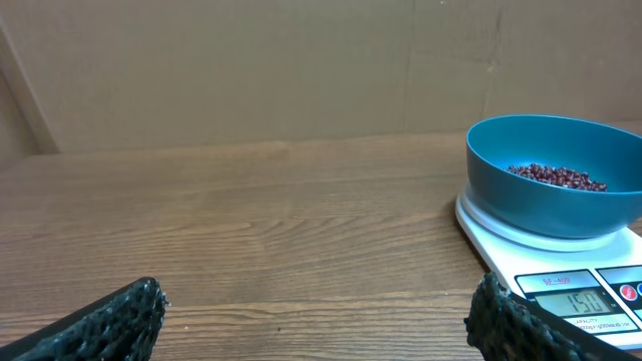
Is the display at a distance of less than 30 in from the tips of the gripper fingers? (Y/N)
=> Y
Check whether the small white digital scale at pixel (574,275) sits less than 20 in away from the jaw tips. (Y/N)
=> Y
How far is the blue bowl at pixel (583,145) from the end of the gripper fingers? Roughly is fine.
=> approx. 16 in
